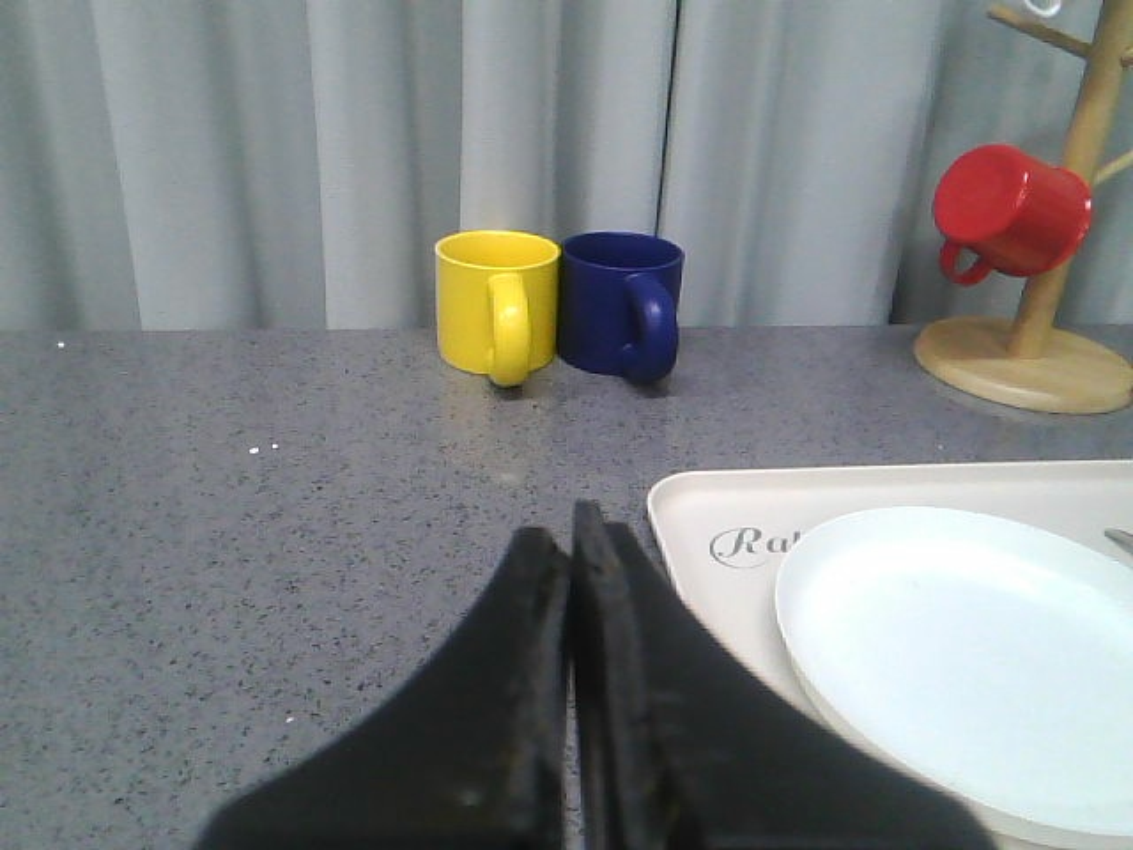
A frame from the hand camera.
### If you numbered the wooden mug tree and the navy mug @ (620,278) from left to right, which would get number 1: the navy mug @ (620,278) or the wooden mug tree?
the navy mug

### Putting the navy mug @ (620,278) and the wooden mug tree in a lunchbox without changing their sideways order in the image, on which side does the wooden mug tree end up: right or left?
right

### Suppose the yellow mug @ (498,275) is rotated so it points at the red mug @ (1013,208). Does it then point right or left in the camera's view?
right

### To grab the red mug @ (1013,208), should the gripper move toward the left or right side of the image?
right

